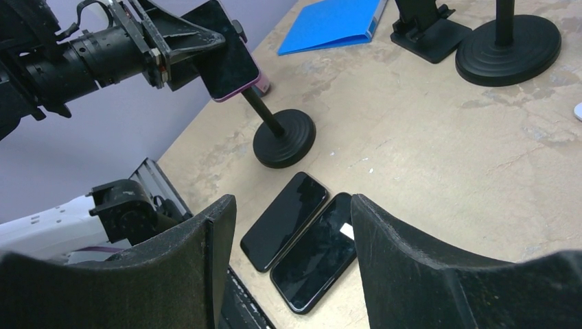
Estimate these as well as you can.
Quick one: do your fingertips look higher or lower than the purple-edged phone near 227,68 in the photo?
lower

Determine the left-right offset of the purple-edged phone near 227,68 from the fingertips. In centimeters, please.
left: 8.7

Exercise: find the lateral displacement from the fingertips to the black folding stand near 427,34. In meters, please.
right: 0.207

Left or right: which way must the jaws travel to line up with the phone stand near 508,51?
right

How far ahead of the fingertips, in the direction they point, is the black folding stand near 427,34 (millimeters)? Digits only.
373

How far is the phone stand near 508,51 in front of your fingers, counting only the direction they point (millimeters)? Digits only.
262

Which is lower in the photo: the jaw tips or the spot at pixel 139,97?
the jaw tips

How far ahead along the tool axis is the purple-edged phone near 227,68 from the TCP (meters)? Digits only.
0.259

